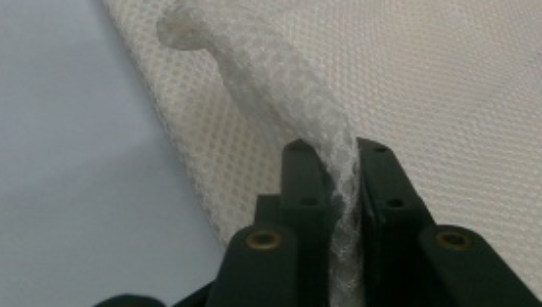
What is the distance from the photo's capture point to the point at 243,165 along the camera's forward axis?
0.16 meters

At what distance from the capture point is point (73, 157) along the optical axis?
0.501 feet

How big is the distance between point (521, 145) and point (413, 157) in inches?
2.27

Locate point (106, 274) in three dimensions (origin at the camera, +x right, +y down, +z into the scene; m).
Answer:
(-0.052, 0.039, 0.139)

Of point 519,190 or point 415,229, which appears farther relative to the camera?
point 519,190

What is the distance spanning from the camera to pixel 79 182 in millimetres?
149

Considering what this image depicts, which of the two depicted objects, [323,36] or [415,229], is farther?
[323,36]

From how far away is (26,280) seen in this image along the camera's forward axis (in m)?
0.13

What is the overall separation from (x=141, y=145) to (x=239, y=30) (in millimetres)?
69

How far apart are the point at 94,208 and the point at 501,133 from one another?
17.6cm

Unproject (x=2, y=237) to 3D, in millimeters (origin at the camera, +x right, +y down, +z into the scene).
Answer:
(-84, 26, 138)

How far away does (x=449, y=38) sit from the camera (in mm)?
211

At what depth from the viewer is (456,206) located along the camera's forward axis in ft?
0.57

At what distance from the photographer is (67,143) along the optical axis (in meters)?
0.15

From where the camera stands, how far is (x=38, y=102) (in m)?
0.16

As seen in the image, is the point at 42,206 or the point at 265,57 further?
the point at 42,206

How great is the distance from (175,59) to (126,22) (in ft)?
0.09

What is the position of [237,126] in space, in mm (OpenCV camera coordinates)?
(-13, -11, 165)

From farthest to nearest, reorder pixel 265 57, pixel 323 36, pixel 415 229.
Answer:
pixel 323 36 > pixel 265 57 > pixel 415 229

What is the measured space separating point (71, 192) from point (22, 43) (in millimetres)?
64

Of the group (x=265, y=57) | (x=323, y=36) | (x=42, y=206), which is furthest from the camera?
(x=323, y=36)

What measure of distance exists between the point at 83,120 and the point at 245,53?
8.2 centimetres

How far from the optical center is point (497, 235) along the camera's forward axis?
170mm
